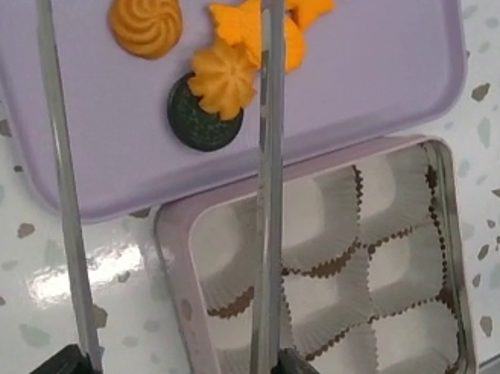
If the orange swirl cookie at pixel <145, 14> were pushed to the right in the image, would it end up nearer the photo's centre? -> yes
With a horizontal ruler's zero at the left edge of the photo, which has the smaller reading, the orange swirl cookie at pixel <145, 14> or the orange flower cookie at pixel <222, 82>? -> the orange swirl cookie
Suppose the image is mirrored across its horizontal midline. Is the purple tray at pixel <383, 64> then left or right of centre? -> right
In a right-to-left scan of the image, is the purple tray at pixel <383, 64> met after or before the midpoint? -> before
